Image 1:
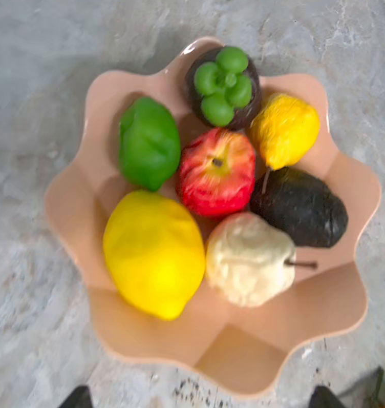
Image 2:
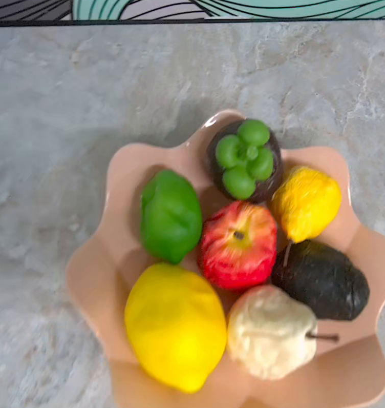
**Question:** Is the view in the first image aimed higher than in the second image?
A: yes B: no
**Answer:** B

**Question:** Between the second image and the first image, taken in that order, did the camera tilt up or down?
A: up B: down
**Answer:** B

